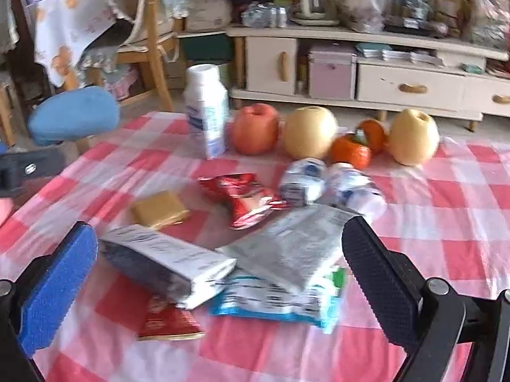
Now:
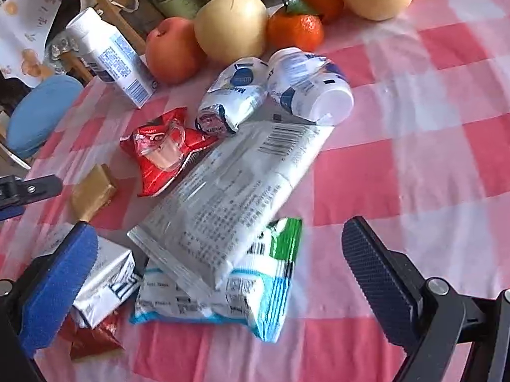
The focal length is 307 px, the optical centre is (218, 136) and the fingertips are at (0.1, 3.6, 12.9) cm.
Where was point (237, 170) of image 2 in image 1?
[315, 228]
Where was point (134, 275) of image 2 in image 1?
[224, 279]
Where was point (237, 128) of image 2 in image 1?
[310, 203]
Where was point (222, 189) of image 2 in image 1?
[306, 236]
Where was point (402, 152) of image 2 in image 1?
[405, 247]
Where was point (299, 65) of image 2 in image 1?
[355, 177]
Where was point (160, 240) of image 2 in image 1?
[253, 258]
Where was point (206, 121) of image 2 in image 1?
[289, 192]
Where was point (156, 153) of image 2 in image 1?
[246, 200]
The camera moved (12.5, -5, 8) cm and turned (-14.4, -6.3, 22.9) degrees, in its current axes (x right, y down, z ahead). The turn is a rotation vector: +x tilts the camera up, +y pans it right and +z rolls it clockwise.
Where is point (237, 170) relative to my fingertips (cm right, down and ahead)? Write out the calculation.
In image 1: (315, 228)
Lens distortion: too large to triangulate
Estimated depth: about 19.5 cm
Right of the camera = (x - centre x) * depth / focal length = (237 - 218) * 19.5 / 307 = 1.2 cm
Down from the camera = (y - centre y) * depth / focal length = (170 - 136) * 19.5 / 307 = 2.2 cm
From the fingertips = (right, down, depth) - fingertips = (1.2, 2.2, 19.5) - (0.1, 3.6, 12.9) = (1.1, -1.4, 6.6) cm
Would the fingertips close on that exact spot? no
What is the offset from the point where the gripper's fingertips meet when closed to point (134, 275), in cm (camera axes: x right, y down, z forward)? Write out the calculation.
In image 1: (224, 279)
Lens distortion: too large to triangulate
Estimated depth: about 18.6 cm
Right of the camera: about -5.7 cm
Down from the camera: about 9.4 cm
From the fingertips = (right, down, depth) - fingertips = (-5.7, 9.4, 18.6) - (0.1, 3.6, 12.9) = (-5.8, 5.8, 5.7) cm
Would the fingertips close on that exact spot? no
